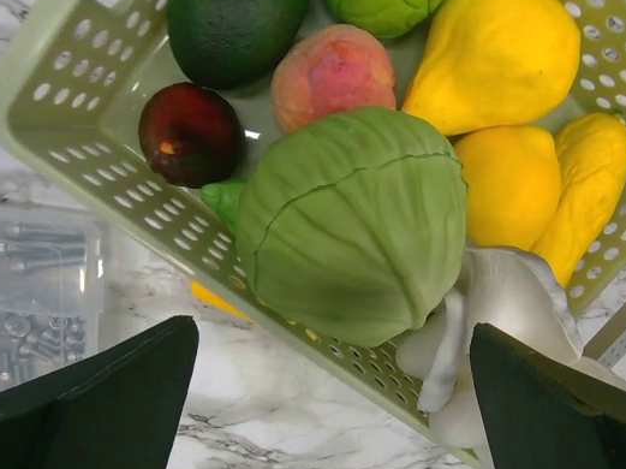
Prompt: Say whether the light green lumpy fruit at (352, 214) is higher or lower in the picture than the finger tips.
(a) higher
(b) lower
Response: a

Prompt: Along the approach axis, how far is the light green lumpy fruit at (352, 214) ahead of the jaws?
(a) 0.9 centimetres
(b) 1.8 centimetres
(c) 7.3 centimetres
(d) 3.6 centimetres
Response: d

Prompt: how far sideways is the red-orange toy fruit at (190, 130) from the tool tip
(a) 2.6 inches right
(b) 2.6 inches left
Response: b

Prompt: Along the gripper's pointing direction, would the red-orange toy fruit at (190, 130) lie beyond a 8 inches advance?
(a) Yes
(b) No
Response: b

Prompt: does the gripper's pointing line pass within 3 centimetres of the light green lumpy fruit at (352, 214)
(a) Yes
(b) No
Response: a

